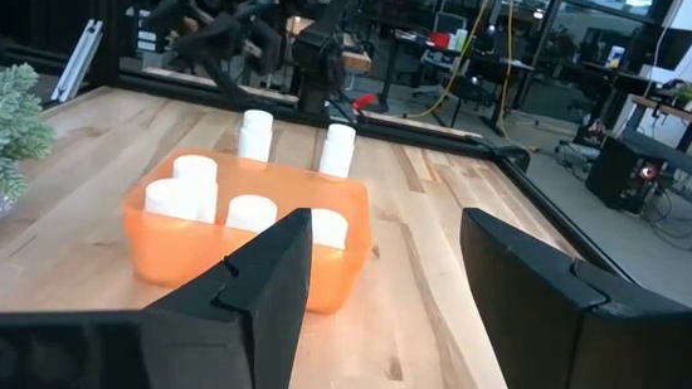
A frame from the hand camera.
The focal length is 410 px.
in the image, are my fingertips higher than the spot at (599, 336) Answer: Yes.
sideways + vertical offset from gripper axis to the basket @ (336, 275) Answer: Shift 26 mm left and 131 mm down.
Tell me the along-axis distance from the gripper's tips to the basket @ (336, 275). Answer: Looks like 162 mm.
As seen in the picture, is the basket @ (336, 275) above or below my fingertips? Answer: In the picture, the basket @ (336, 275) is below the fingertips.
